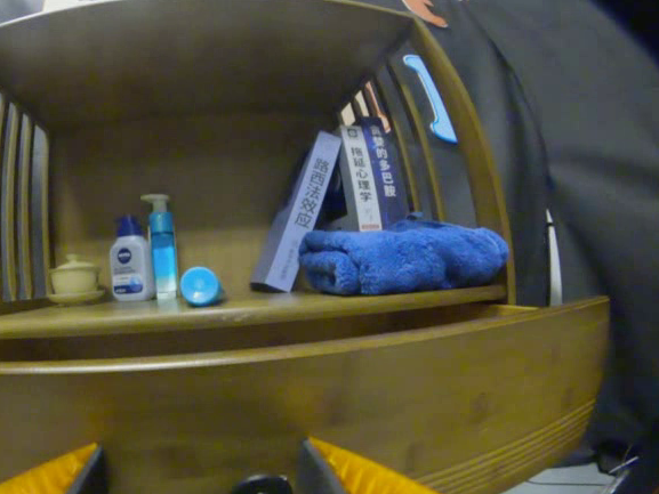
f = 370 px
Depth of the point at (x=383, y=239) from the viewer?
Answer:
The point at (x=383, y=239) sits about 303 millimetres away.
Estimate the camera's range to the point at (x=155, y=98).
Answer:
505 millimetres or so.
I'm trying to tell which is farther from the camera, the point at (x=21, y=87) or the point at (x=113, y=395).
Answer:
The point at (x=21, y=87) lies farther out.
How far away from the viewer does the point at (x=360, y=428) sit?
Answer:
Depth: 151 millimetres.
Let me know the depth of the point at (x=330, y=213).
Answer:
The depth is 541 millimetres.
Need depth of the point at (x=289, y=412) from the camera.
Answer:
It's 140 millimetres away.
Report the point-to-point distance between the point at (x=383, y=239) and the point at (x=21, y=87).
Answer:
Around 506 millimetres, point to point.
